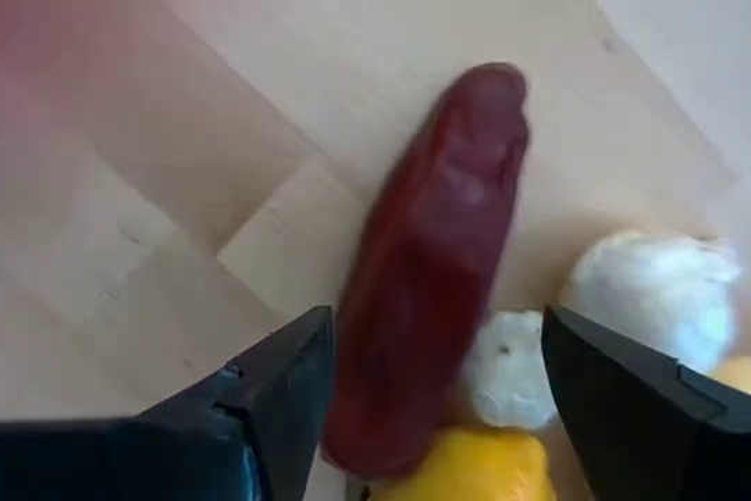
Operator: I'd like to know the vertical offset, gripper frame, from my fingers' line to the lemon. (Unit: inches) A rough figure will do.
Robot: down 2
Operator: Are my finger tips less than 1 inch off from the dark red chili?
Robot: Yes.
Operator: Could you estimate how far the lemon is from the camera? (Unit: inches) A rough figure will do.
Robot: 5
